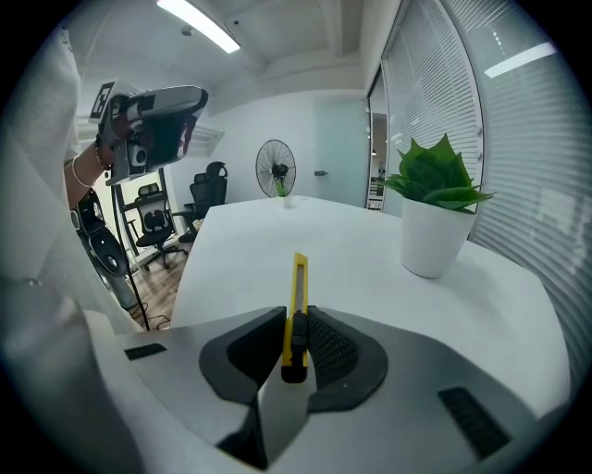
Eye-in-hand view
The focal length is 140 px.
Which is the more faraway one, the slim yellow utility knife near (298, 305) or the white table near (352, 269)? It would be the white table.
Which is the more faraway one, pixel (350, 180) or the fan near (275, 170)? It would be pixel (350, 180).
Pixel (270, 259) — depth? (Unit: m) Close to 0.225 m.
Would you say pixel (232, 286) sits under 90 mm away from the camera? no
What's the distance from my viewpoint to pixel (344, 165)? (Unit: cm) Approximately 214.1 cm.
